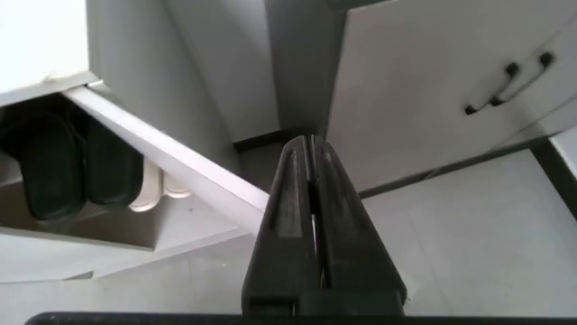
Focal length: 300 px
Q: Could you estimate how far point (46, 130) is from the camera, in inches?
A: 16 in
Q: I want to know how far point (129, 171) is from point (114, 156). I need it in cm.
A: 3 cm
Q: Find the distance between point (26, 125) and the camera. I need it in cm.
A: 41 cm
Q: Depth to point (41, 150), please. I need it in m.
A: 0.40 m
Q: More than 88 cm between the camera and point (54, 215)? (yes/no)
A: No
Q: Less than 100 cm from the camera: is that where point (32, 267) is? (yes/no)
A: Yes
